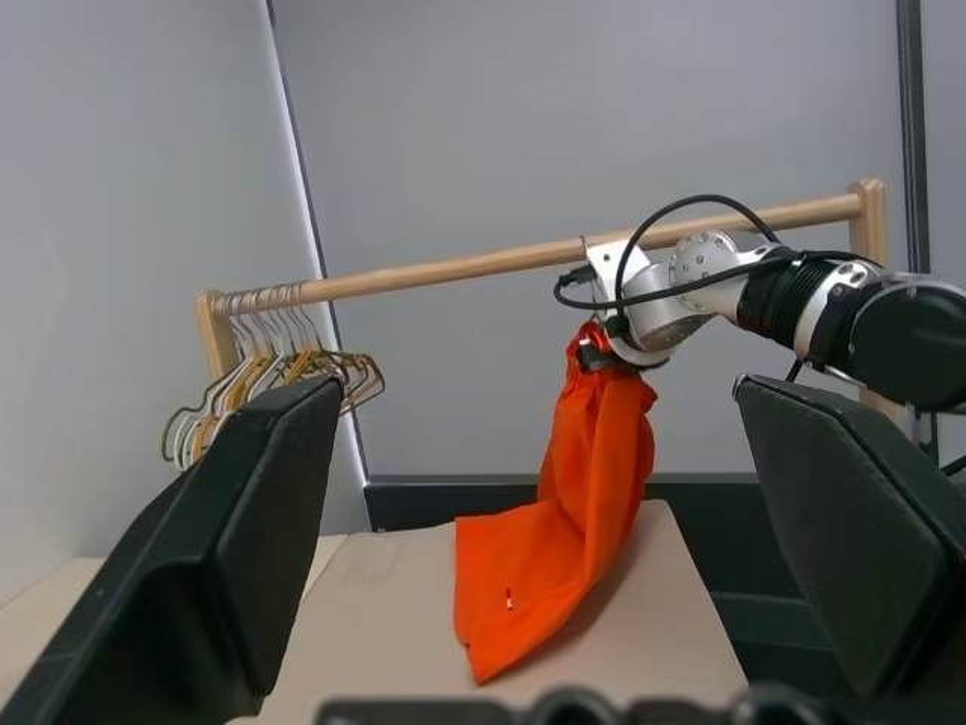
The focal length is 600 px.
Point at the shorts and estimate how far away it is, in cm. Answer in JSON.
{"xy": [566, 530], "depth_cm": 64.8}
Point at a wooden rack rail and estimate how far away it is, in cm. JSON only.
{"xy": [453, 274], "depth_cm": 70.2}
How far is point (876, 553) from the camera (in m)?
0.069
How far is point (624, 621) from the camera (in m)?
0.506
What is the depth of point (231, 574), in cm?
6.4
